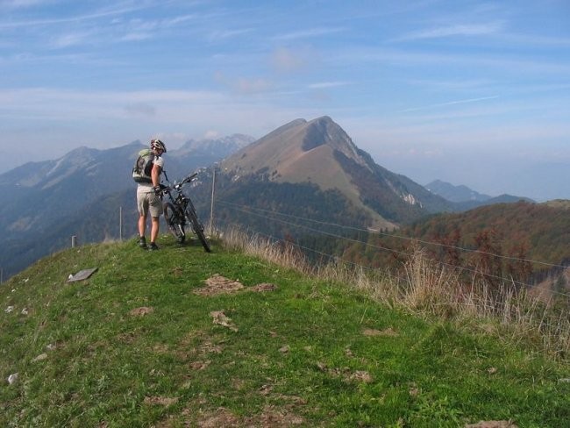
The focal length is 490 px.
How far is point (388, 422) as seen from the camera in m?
4.56

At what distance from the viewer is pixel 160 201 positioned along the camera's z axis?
13.1 m

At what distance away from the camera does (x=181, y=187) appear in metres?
13.3

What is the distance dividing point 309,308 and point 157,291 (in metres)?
3.18

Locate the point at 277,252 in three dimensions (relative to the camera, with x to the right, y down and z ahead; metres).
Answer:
(-0.20, 1.02, 12.98)

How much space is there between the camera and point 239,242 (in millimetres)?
14320

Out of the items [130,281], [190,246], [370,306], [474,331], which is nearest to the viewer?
[474,331]

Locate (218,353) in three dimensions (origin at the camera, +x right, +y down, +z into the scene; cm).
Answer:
(-89, 186, 650)

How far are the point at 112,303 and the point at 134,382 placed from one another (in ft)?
12.4

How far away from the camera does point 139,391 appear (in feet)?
18.4

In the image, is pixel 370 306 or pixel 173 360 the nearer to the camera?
pixel 173 360

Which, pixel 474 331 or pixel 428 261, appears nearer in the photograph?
pixel 474 331

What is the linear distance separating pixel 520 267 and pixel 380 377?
73.7ft

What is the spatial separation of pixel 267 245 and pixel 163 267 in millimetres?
3232

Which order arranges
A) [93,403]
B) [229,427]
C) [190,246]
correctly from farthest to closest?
[190,246] → [93,403] → [229,427]

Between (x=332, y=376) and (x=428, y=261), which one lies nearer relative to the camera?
(x=332, y=376)

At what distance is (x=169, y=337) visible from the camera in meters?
7.19

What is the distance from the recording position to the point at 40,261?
1972cm

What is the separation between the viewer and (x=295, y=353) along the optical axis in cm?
635

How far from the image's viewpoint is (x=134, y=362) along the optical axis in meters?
6.43

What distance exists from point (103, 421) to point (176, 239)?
30.0 ft

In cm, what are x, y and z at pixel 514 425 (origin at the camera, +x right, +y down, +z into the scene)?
(206, 190, 436)

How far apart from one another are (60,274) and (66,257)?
3.06m
